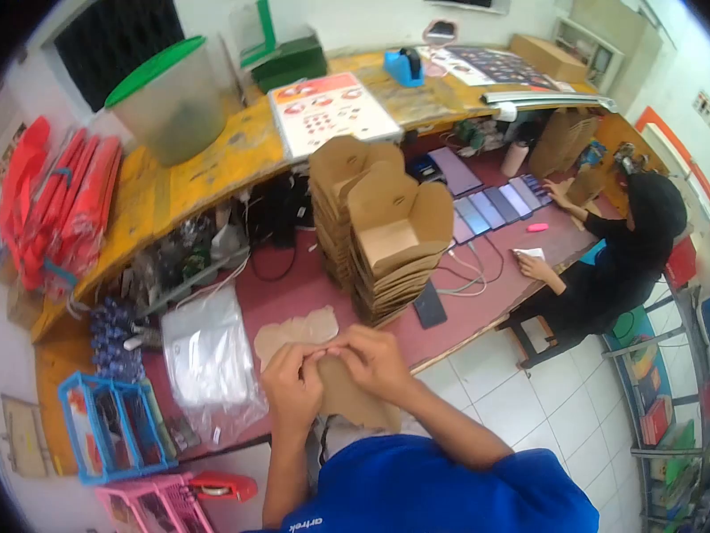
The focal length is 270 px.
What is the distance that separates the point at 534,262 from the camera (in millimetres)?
755

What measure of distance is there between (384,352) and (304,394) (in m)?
0.110

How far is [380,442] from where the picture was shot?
0.398 m

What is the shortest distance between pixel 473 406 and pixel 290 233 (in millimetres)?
1314

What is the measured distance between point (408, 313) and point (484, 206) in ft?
1.580

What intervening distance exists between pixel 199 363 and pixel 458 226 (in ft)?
3.019

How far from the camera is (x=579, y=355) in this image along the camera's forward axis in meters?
1.249

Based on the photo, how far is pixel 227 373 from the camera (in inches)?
26.22

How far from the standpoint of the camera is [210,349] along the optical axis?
689 millimetres

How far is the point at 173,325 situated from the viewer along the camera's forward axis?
2.373ft

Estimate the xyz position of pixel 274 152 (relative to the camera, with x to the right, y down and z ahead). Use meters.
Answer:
(-0.152, -0.214, 0.464)

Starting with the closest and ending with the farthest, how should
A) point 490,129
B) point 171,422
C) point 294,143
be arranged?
point 294,143 → point 171,422 → point 490,129

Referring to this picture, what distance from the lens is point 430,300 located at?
29.77 inches

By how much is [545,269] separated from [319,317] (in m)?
0.740

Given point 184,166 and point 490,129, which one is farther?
point 490,129

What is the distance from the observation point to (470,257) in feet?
2.641

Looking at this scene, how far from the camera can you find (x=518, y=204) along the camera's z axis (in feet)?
2.851

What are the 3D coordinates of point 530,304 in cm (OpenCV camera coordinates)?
(85.9, 17.8, 112.9)

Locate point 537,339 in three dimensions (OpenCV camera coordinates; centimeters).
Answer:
(91.0, 35.6, 110.8)

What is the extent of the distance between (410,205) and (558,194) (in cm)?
91.0

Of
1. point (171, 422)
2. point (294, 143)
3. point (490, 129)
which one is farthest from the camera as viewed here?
point (490, 129)

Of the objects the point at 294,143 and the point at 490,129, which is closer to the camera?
the point at 294,143

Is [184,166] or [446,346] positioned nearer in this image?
[184,166]
